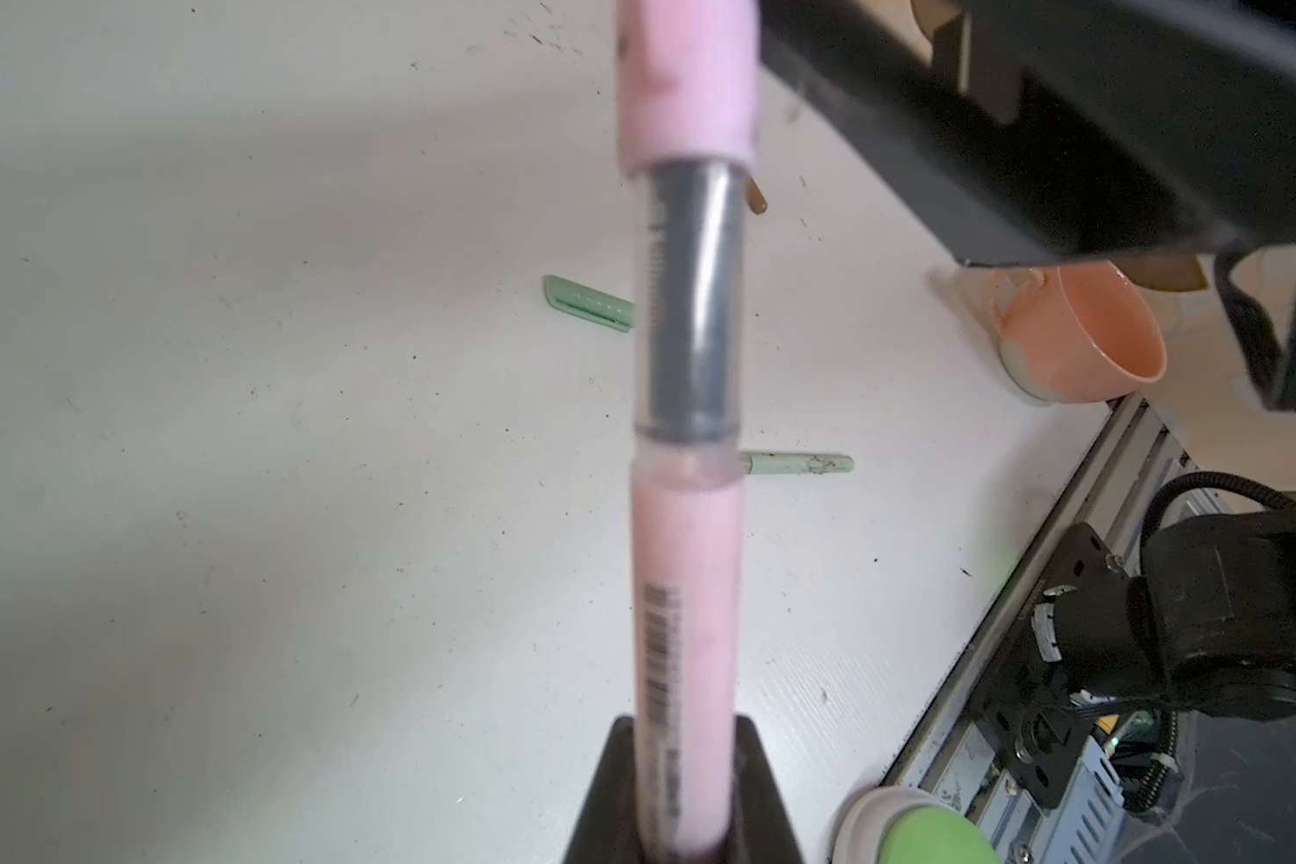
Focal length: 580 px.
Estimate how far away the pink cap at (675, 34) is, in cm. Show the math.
Physical size ~ 1.2 cm
Opposite edges: (618, 36), (757, 32)
Size in pixels = sqrt((757 - 618)**2 + (36 - 32)**2) = 139 px
Depth = focal length * physical size / size in pixels = 580 * 1.2 / 139 = 5.0 cm
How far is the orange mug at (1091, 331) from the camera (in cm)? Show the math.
Physical size ~ 12.9 cm
Opposite edges: (999, 340), (1158, 326)
Size in pixels = sqrt((1158 - 999)**2 + (340 - 326)**2) = 160 px
Depth = focal length * physical size / size in pixels = 580 * 12.9 / 160 = 46.8 cm
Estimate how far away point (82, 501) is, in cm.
22.0
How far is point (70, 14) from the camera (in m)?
0.290
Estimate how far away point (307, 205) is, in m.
0.301
